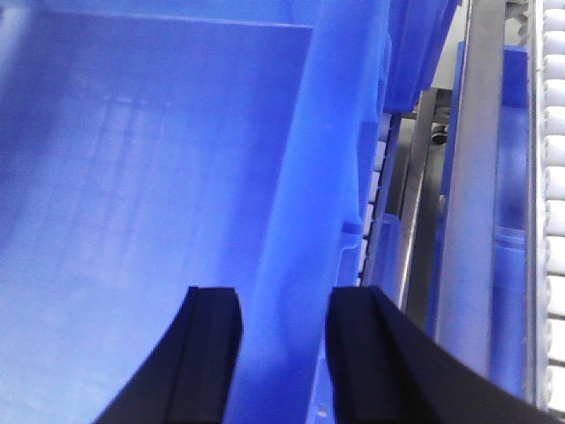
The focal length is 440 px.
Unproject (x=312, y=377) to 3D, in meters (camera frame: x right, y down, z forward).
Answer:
(0.008, 0.047, 0.115)

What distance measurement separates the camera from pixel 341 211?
0.427 ft

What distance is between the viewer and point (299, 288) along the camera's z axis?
4.73 inches

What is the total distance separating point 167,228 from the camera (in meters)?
0.27

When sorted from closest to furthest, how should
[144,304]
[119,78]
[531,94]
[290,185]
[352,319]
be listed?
[352,319] → [290,185] → [144,304] → [119,78] → [531,94]

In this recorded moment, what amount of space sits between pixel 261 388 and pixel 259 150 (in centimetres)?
18.6

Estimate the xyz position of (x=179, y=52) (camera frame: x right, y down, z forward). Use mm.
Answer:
(-72, -102, 310)

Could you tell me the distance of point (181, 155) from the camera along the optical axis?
28.7 cm

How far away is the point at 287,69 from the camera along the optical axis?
0.29 metres

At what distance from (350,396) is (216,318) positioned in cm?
3.2

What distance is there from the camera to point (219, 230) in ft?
0.88

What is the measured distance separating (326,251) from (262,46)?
214 millimetres

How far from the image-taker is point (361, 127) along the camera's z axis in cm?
14.8

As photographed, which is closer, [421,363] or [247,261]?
[421,363]

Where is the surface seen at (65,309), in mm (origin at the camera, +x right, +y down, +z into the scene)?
(-131, 68, 268)

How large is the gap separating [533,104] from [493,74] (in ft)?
0.17

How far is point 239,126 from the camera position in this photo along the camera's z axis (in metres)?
0.29

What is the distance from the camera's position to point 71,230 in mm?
284

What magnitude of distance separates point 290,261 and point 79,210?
0.21m

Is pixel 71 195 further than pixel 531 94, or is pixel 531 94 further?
pixel 531 94

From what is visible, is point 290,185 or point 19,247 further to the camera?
point 19,247

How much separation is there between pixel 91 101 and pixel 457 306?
0.944 feet

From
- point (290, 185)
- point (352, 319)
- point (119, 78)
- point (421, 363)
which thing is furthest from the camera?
point (119, 78)
